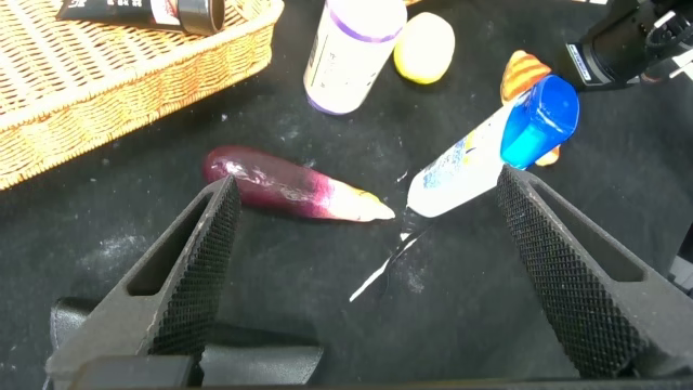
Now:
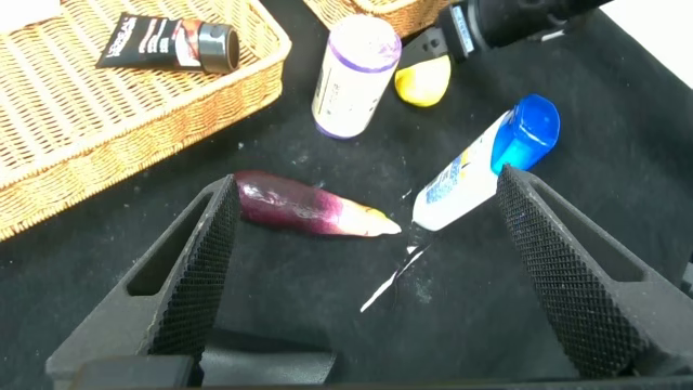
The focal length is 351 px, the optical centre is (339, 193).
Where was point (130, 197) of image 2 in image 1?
[97, 171]
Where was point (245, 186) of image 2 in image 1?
[228, 164]
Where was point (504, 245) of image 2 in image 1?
[499, 234]
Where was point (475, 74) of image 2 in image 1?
[479, 51]
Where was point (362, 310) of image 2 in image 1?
[351, 299]
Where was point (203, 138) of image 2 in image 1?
[182, 107]
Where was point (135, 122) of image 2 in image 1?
[102, 86]
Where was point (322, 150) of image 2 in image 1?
[313, 125]
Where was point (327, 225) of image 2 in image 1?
[317, 209]
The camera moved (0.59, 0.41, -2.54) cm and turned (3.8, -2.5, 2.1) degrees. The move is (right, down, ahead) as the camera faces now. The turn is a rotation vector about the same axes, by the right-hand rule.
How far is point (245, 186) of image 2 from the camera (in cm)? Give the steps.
Same point in image 1: (228, 164)
Lens distortion: small
Corrected for the turn = (228, 164) rotated by (-3.8, 2.5, -2.1) degrees = (244, 191)
Disparity in y = 191 - 186 = 5 px, too small to triangulate
Depth by eye ≈ 30.2 cm
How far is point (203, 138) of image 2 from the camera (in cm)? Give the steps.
Same point in image 1: (182, 107)
Lens distortion: small
Corrected for the turn = (182, 107) rotated by (-3.8, 2.5, -2.1) degrees = (199, 138)
Disparity in x = 199 - 203 = -4 px, too small to triangulate
Depth by eye ≈ 35.0 cm
